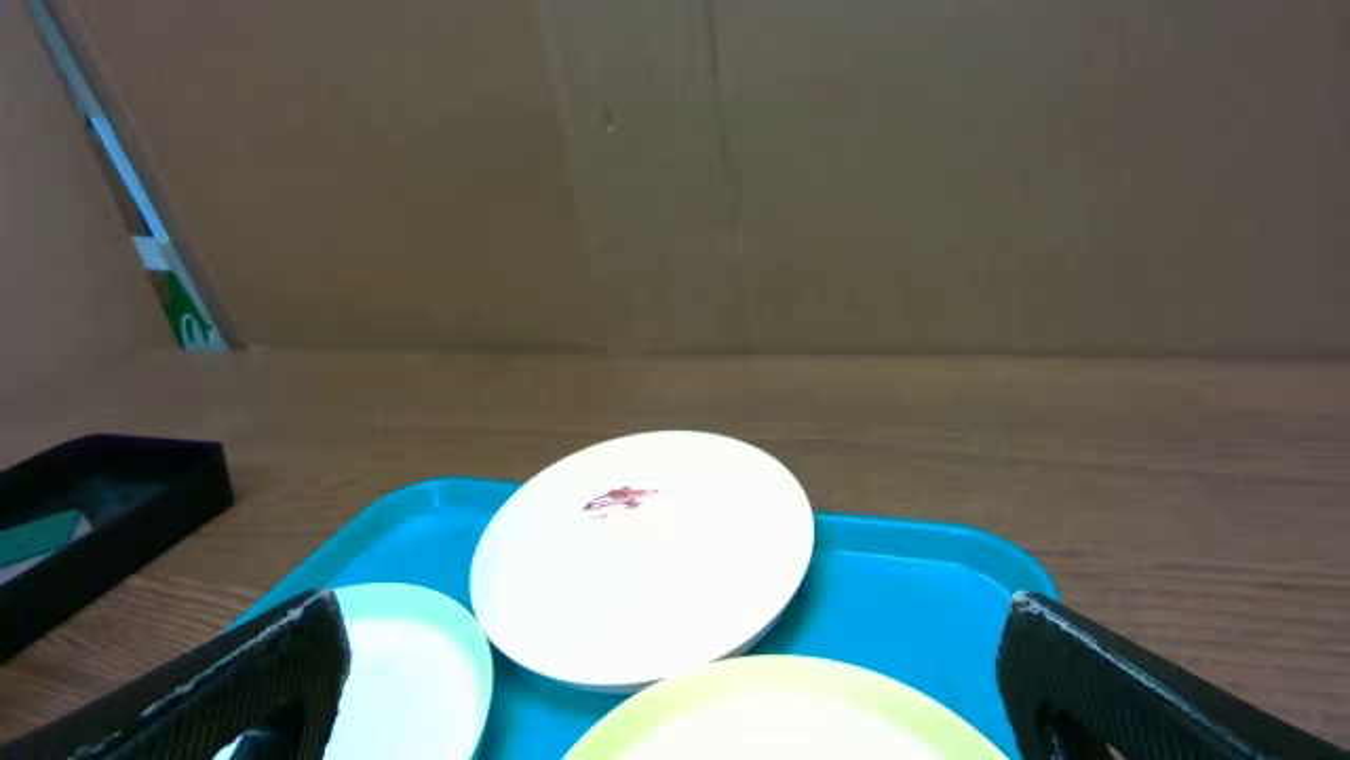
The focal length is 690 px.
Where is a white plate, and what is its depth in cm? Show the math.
Pixel: (644, 552)
Opposite edges: (477, 616), (807, 498)
Size in the image = sqrt((807 - 477)**2 + (616 - 498)**2) = 350 px
Real size ~ 18.3 cm
Distance from the camera = focal length * real size / size in the image = 690 * 18.3 / 350 = 36.1 cm
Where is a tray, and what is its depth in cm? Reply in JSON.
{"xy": [897, 611], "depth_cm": 33.7}
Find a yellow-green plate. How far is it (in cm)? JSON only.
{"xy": [770, 706], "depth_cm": 28.5}
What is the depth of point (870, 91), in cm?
51.7
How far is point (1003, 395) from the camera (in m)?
0.515
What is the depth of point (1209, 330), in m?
0.515
